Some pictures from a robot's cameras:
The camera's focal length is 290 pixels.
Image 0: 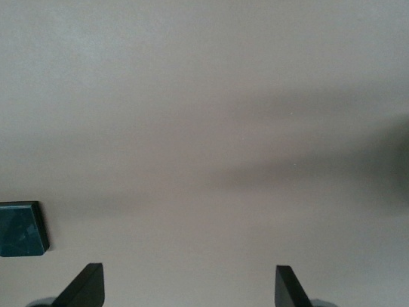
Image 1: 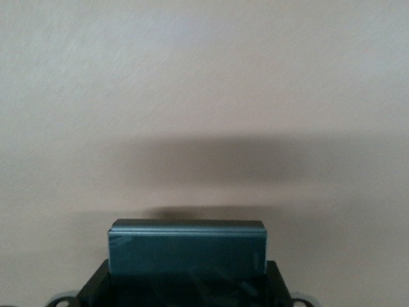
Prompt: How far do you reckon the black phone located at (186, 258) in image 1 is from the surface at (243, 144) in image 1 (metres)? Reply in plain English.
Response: Just about 0.080 m.

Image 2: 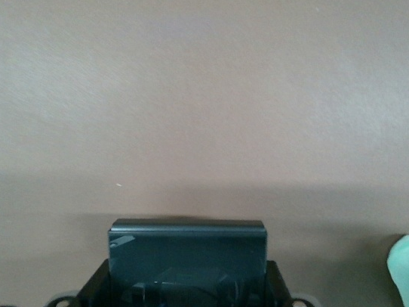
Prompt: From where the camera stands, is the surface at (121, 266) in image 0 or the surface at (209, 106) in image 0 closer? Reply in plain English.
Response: Pretty sure it's the surface at (209, 106) in image 0.

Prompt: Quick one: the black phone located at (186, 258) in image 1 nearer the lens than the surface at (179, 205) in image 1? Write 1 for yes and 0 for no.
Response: 1

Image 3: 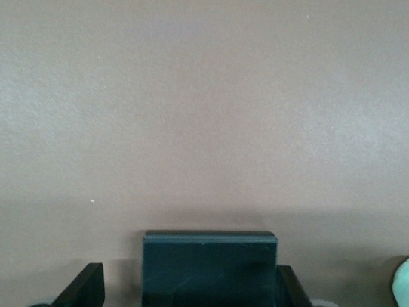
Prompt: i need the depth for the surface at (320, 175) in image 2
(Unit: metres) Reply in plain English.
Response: About 0.191 m from the camera.

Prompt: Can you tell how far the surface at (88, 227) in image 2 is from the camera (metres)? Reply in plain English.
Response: 0.182 m from the camera.

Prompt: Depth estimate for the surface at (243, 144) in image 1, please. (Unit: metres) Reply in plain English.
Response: It's 0.182 m away.

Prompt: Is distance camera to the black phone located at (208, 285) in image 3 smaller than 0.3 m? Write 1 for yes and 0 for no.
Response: 1

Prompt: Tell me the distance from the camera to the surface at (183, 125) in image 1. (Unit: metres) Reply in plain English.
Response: Approximately 0.178 m.

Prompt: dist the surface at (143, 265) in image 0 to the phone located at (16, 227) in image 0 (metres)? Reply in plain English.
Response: Somewhere around 0.191 m.

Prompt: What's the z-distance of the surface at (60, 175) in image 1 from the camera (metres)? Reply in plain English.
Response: 0.178 m.

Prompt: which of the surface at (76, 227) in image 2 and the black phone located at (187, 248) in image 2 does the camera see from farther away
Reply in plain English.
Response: It's the surface at (76, 227) in image 2.

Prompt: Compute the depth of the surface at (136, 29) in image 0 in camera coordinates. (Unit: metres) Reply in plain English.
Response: 0.350 m or so.

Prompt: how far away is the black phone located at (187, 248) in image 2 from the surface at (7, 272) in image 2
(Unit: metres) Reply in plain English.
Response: I get 0.128 m.

